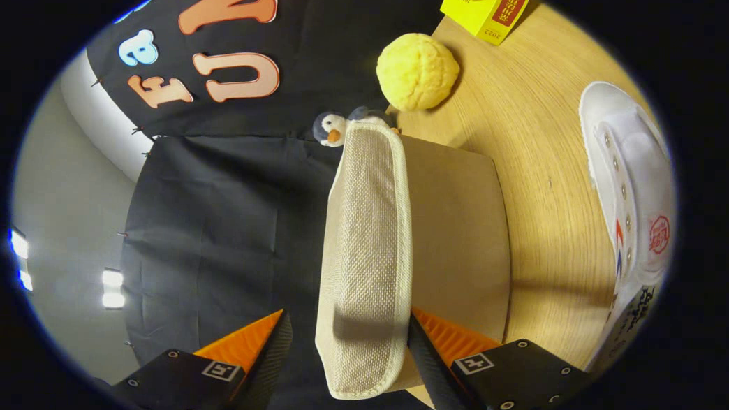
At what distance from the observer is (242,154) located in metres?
0.953

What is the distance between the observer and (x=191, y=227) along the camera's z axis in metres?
0.865

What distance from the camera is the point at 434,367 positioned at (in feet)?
0.241

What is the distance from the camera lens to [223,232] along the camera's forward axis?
0.898m

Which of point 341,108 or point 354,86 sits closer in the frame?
point 354,86

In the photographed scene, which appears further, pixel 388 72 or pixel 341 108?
pixel 341 108

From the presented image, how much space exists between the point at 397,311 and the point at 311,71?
0.766 meters

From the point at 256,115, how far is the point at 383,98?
1.740 feet

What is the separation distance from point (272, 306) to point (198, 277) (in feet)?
1.305

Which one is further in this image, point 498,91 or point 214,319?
point 214,319

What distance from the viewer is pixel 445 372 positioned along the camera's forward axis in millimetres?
65

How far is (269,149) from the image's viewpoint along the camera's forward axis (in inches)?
38.48

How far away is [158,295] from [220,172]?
2.715ft

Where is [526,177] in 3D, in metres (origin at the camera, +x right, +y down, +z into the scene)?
(0.168, -0.035, 0.192)

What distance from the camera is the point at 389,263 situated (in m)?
0.124

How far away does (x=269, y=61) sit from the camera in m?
0.530

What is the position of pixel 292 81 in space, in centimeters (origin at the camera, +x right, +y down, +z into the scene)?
(-23.1, -48.9, 64.7)

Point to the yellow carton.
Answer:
(484, 0)

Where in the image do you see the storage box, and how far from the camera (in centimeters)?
(461, 237), 18.1 centimeters

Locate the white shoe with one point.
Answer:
[632,188]

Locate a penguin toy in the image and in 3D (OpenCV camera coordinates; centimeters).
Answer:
[330,128], at (-7.7, -21.3, 51.9)
